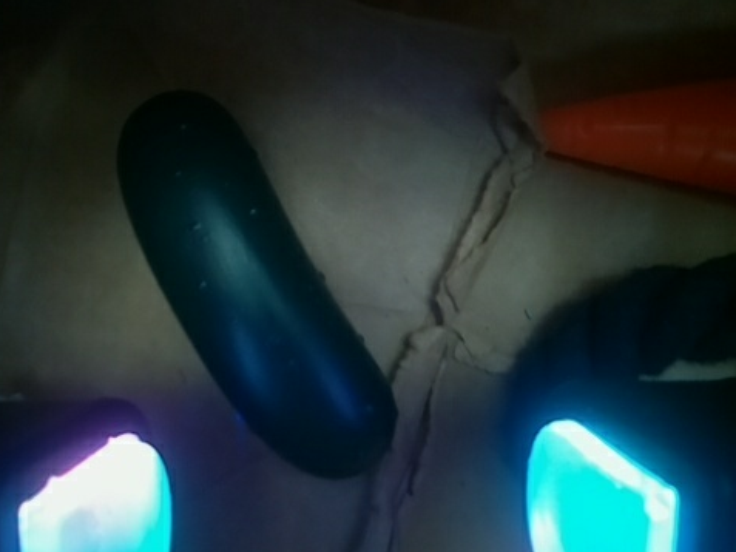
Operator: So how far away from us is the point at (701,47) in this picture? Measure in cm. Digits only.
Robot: 9.7
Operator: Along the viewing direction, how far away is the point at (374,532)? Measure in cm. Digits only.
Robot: 10.1
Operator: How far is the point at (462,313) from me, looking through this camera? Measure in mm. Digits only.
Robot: 99
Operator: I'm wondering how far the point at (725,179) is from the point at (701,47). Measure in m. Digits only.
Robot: 0.027
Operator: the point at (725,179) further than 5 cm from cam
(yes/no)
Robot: Yes
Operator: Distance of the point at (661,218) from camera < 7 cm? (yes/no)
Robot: No
